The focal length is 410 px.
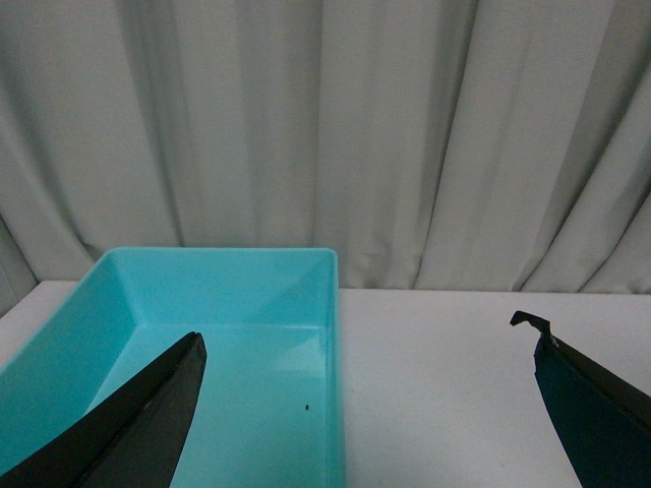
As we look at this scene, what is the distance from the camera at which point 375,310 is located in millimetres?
502

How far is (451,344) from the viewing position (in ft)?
1.495

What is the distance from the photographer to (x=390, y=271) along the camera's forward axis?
1.695ft

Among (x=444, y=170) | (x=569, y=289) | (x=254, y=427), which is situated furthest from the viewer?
(x=569, y=289)

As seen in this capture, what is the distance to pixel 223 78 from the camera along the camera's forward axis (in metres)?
0.379

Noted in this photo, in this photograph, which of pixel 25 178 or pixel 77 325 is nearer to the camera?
pixel 77 325

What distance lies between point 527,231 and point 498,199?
0.201 feet

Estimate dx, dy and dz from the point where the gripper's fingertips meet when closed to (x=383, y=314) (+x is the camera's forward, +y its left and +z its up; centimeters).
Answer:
(39.3, -6.3, -5.7)

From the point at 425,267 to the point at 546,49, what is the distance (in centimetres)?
26.3

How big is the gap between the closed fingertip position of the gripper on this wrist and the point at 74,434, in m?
0.062

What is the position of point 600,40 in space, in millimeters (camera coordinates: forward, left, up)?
(345, -236, 180)

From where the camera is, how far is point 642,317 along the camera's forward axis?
0.500 m

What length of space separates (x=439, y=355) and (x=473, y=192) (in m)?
0.180

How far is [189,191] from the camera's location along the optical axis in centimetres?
45.3

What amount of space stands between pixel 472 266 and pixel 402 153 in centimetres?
18.3

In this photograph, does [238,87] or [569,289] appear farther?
[569,289]

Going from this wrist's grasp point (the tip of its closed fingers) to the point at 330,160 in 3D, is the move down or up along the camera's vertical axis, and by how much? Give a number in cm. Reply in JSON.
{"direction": "up", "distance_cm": 11.4}

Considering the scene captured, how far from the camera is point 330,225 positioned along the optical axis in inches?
18.49

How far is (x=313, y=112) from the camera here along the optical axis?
0.406 m

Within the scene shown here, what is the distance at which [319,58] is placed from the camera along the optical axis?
14.92 inches

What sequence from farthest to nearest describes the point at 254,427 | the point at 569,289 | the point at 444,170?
the point at 569,289 → the point at 444,170 → the point at 254,427

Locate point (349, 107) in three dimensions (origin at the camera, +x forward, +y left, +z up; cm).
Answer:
(39.0, -2.3, 13.7)

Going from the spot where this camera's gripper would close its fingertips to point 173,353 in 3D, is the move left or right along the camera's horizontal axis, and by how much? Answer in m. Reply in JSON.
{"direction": "left", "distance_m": 0.042}

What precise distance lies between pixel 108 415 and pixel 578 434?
0.304 feet

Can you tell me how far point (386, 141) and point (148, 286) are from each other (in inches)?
11.70

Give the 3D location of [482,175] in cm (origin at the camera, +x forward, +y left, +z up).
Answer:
(42.4, -16.5, 7.8)

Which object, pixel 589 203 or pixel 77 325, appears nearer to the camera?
pixel 77 325
